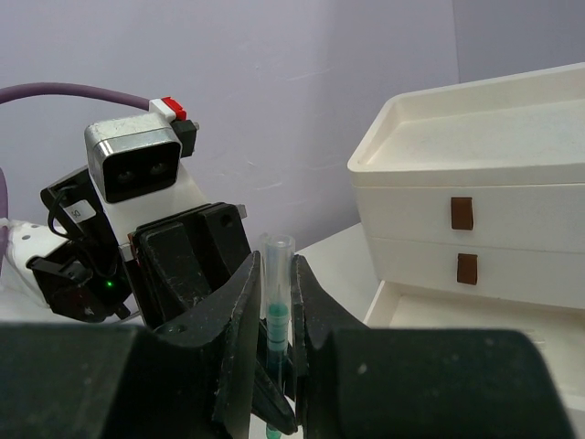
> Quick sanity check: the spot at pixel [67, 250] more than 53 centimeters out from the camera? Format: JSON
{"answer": false}
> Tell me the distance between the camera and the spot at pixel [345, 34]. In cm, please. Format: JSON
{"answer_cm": 68.3}
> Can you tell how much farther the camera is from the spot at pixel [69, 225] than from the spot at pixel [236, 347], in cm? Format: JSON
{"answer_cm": 19.4}
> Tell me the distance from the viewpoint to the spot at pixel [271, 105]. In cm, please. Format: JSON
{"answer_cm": 69.4}
